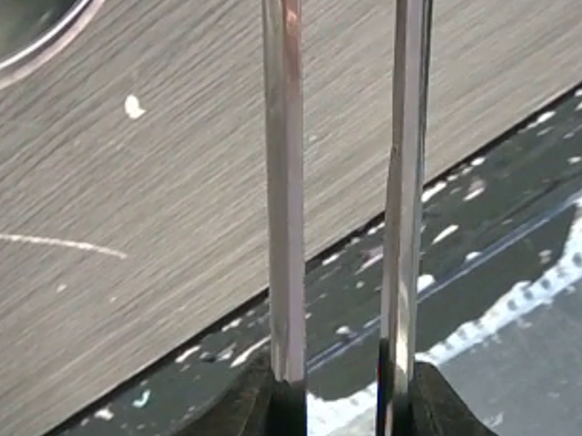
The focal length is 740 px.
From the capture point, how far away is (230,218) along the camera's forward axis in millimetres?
326

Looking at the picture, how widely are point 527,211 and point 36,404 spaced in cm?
26.3

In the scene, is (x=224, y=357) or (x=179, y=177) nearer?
(x=179, y=177)

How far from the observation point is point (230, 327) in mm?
369

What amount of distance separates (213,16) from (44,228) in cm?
10.9

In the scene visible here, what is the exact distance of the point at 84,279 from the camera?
32.6 cm

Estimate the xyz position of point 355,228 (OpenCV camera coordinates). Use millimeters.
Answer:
(31, 5, 350)

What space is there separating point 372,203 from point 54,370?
0.557 ft

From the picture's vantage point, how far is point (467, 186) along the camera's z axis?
351 millimetres

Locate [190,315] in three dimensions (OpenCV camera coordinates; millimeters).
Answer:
(-48, 47, 358)

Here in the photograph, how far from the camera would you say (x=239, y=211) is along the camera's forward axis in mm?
325

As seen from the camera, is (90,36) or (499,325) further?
(499,325)

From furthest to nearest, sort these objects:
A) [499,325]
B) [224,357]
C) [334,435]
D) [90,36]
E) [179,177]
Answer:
[334,435], [499,325], [224,357], [179,177], [90,36]

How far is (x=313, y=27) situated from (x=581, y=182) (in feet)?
0.563

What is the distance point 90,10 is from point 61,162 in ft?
0.357

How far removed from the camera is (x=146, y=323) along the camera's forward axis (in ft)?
1.160

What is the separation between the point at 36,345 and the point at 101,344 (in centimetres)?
2.8

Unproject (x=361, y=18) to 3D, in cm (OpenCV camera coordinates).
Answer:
(2.6, -7.3, 28.2)

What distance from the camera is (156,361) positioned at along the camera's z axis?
37.3cm

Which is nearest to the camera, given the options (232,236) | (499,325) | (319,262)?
(232,236)

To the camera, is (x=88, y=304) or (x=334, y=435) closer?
(x=88, y=304)

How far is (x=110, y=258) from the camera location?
32.3cm

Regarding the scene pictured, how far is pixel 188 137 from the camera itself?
29.5 centimetres
